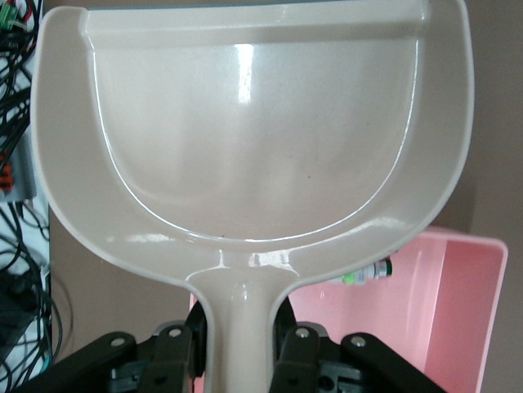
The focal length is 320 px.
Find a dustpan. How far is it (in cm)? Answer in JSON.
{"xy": [242, 153], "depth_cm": 20.4}
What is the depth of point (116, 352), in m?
0.103
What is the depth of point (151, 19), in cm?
19.8
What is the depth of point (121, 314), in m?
0.474
